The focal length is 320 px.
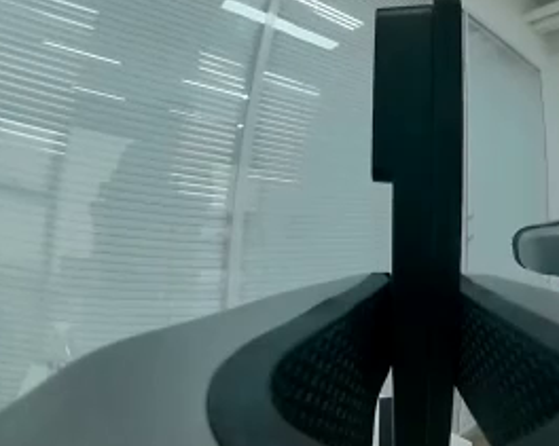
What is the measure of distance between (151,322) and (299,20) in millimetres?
1010

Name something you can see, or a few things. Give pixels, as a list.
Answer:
- handset (420, 174)

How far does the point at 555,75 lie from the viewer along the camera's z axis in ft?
5.014

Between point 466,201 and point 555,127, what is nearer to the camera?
point 466,201

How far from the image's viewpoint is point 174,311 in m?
0.935

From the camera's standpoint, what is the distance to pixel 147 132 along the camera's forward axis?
85.4 cm

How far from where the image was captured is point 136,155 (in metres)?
0.853

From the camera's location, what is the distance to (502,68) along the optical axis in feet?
4.531

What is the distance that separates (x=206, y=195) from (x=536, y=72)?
88.19 inches

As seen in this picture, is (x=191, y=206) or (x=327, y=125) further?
(x=327, y=125)

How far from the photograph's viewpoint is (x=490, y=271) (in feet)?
4.587

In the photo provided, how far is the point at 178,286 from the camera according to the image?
0.935 meters

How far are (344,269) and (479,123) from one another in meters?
1.001

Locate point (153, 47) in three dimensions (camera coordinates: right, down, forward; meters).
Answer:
(-0.373, -0.443, 0.820)

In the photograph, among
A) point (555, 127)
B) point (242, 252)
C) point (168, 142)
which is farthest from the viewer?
point (555, 127)

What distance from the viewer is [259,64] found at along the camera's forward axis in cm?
90.9

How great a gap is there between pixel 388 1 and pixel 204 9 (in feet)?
2.549

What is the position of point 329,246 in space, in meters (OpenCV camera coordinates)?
(0.159, 0.079, 1.086)
